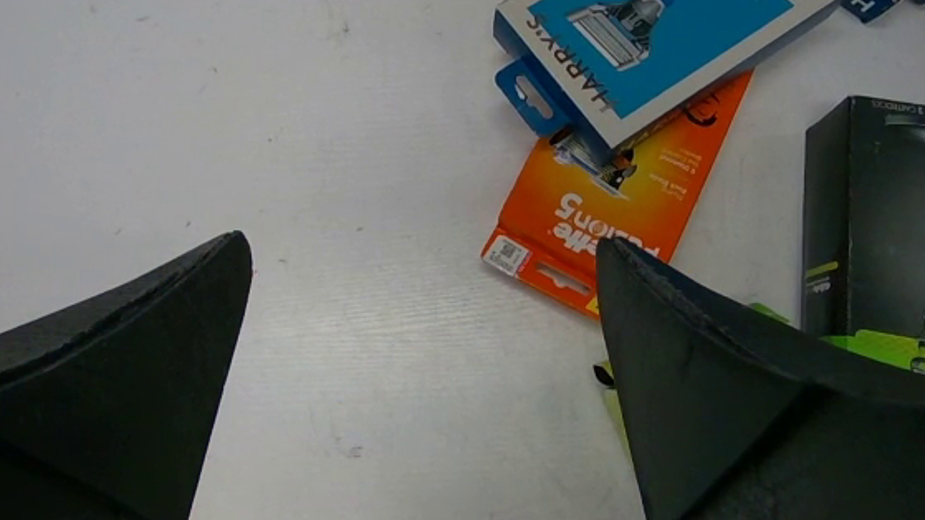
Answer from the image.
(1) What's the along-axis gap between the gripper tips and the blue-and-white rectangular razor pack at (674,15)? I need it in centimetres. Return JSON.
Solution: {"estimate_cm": 23.7}
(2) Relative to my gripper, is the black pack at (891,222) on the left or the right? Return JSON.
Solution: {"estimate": "right"}
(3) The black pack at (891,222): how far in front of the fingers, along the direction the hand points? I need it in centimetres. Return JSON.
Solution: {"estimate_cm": 11.8}
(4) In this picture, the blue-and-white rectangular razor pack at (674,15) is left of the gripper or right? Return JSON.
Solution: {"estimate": "right"}
